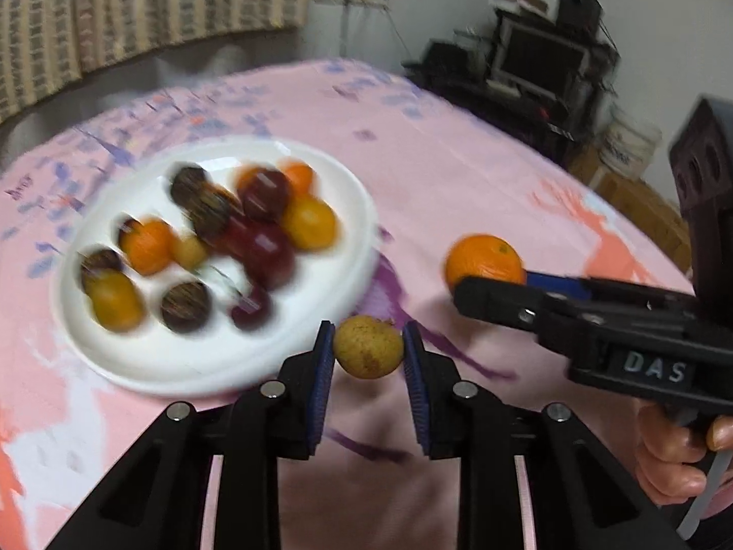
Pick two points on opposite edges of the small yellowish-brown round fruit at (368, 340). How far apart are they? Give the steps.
Physical size ≈ 2.3 cm
Opposite edges: (368, 316), (368, 379)
Size in the image = 379 - 316 = 63 px
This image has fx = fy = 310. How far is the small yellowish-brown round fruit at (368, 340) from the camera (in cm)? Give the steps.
Distance = focal length · physical size / size in the image = 310 · 2.3 / 63 = 11.3 cm
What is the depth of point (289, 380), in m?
0.08
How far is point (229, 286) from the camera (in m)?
0.20
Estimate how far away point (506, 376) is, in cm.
17.2
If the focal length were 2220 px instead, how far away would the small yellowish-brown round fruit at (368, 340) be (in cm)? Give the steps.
Distance = focal length · physical size / size in the image = 2220 · 2.3 / 63 = 81.0 cm
